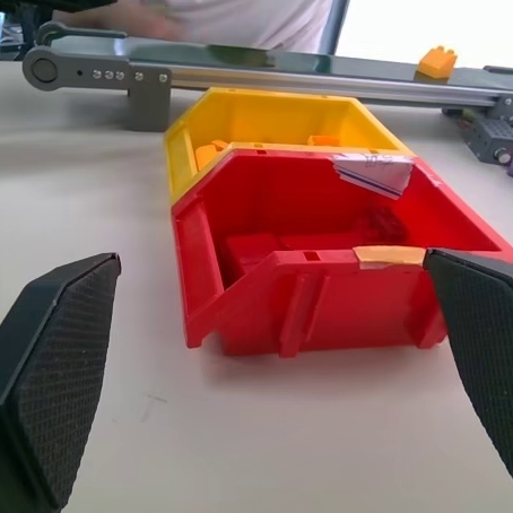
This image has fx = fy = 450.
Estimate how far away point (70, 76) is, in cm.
43.1
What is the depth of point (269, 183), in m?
0.293
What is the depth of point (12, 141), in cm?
42.1
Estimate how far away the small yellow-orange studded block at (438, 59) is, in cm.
58.6
